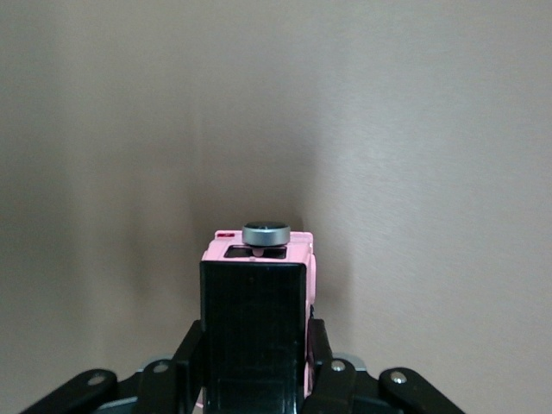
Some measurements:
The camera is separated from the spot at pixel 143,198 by 186 millimeters.
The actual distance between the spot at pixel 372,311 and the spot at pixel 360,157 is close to 85 millimeters.
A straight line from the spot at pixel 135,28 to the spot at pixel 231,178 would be 94 millimeters long.
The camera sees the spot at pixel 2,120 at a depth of 187 millimeters.
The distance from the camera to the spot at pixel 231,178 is 181 millimeters.
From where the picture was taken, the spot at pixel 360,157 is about 176 millimeters away.
